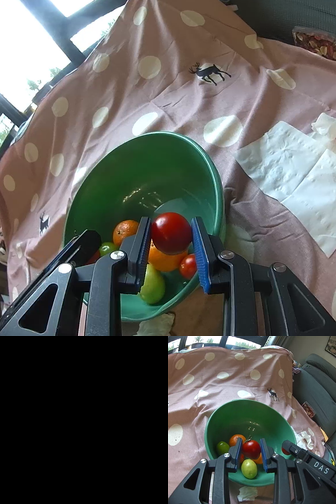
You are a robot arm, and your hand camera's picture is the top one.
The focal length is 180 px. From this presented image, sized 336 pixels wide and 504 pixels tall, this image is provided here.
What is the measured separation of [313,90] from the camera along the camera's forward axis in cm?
22.8

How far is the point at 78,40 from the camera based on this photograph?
2.777ft

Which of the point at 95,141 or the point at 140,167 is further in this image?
the point at 95,141

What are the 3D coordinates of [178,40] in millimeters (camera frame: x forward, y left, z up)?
(370, -24, 328)

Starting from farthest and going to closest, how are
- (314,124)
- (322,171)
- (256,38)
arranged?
(256,38)
(314,124)
(322,171)

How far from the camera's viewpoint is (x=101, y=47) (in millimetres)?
454

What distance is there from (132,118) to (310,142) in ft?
1.21

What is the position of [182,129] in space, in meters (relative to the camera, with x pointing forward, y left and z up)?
(0.300, -0.025, 0.066)

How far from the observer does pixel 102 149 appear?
40.4 cm

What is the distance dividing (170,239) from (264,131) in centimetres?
20.4

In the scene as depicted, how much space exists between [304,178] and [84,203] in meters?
0.29

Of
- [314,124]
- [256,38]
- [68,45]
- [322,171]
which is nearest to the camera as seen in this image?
[322,171]

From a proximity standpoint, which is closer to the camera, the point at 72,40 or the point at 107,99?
the point at 107,99

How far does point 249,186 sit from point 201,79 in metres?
0.28

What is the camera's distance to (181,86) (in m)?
0.39

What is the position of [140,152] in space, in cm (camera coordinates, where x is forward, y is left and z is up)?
(22.4, 3.5, 2.1)

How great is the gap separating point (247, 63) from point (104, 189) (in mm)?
402

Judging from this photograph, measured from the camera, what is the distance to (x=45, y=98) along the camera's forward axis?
0.48 metres

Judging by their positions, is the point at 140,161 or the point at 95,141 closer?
the point at 140,161

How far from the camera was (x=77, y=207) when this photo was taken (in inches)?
8.63

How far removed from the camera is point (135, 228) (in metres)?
0.20

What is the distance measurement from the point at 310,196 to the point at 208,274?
6.23 inches

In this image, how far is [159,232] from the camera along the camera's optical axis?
0.11 meters
